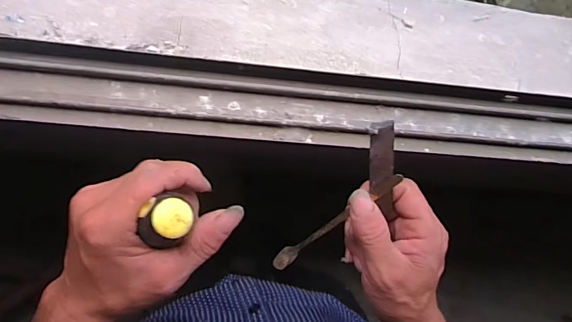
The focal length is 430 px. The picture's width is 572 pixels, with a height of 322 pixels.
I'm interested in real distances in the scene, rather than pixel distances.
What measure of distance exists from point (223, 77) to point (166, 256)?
6.97 inches

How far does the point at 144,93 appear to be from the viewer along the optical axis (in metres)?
0.375

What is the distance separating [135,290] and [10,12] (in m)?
0.267

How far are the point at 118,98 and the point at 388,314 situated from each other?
28.3cm

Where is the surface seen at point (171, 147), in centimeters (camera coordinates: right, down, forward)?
(-23.3, -2.7, 87.9)

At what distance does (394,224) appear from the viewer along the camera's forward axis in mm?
345

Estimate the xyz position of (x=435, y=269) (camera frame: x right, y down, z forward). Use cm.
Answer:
(11.2, 8.1, 32.0)

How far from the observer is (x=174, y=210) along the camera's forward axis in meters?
0.253

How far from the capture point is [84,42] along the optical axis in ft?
1.178

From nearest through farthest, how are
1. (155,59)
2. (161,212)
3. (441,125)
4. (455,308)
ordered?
(161,212), (155,59), (441,125), (455,308)

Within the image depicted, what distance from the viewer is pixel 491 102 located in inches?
16.56

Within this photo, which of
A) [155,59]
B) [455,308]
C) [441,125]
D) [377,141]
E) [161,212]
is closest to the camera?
[161,212]

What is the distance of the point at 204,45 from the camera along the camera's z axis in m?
0.393

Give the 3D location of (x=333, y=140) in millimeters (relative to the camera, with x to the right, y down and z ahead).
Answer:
(43, -19, 396)

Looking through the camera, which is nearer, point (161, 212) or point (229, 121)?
point (161, 212)

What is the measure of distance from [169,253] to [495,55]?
1.222 ft

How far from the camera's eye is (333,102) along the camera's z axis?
403mm

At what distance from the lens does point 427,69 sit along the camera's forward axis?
42.6 centimetres

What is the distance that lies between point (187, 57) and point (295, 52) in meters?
0.102

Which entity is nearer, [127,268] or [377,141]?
[127,268]

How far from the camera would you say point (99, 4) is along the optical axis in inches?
14.89

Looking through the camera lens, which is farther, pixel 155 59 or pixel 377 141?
pixel 155 59
